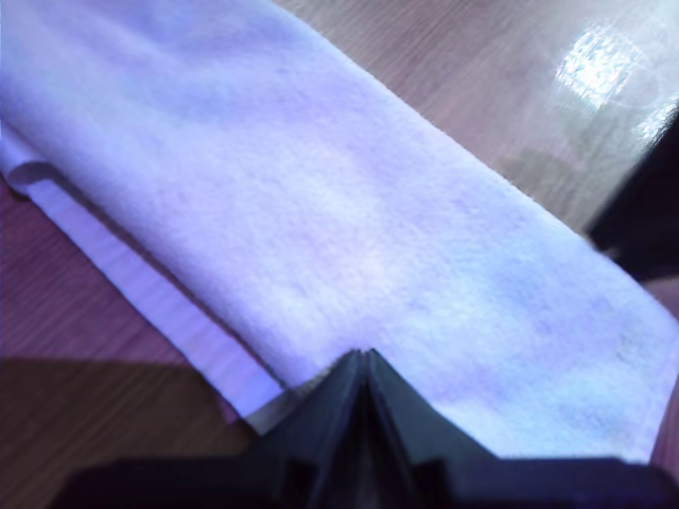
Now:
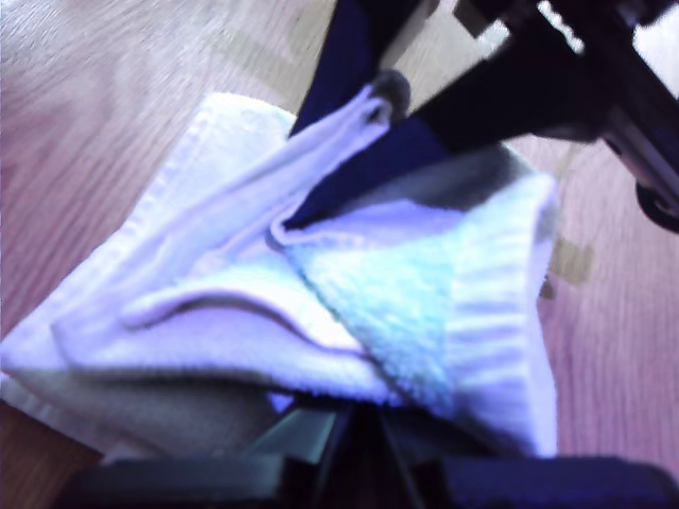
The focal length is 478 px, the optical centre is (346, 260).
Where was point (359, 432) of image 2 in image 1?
on the gripper
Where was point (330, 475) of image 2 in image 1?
on the gripper
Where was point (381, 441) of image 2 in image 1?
on the gripper
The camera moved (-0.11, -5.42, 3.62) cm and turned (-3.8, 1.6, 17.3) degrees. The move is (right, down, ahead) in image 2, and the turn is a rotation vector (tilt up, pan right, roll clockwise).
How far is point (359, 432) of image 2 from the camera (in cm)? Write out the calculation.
Same point in image 1: it moves with the camera, so can't triangulate
Estimated depth ≈ 11.4 cm
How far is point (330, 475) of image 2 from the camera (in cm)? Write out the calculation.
Same point in image 1: it moves with the camera, so can't triangulate
Estimated depth ≈ 8.2 cm
